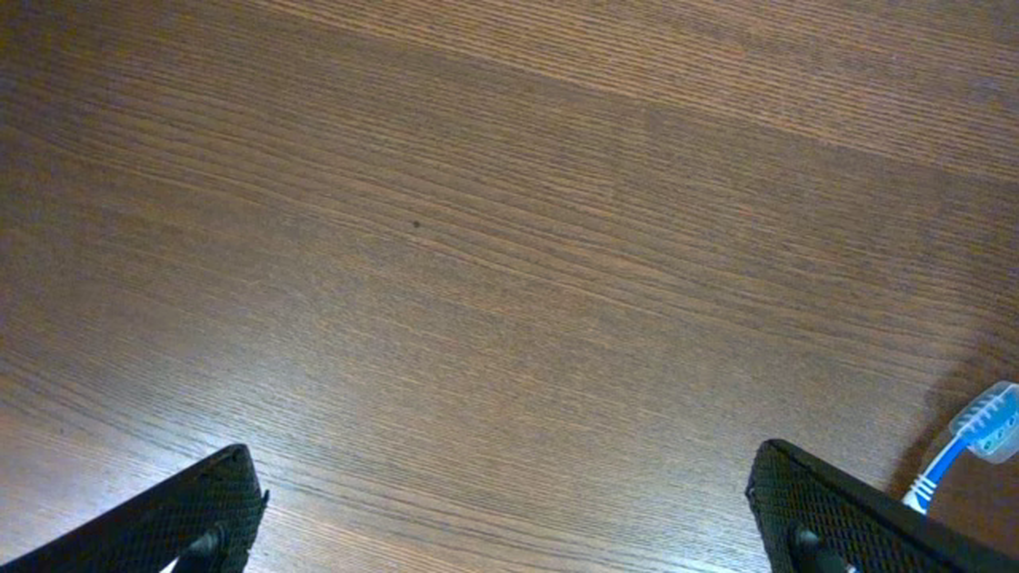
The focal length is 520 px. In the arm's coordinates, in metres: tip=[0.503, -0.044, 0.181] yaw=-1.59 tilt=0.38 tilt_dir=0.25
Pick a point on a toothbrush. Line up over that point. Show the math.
Toothbrush: pixel (984, 424)
Spot straight below the gripper: (546, 318)
Offset right in the picture ≈ 0.215 m
Offset up in the picture ≈ -0.045 m
Picture right, in the arm's axes = (cos(yaw), sin(yaw)) = (cos(-1.59), sin(-1.59)) = (-0.019, -1.000)
Picture up, in the arm's axes = (-sin(yaw), cos(yaw)) = (1.000, -0.019)
Move = offset right × picture right + offset up × picture up = 0.215 × (-0.019, -1.000) + (-0.045) × (1.000, -0.019) = (-0.049, -0.214) m
Goal = tip + move = (0.503, -0.044) + (-0.049, -0.214) = (0.454, -0.258) m
Length of the move = √((-0.049)² + (-0.214)²) = 0.220 m
Already lined up (within 0.02 m)? 0.220 ≥ 0.02, so no
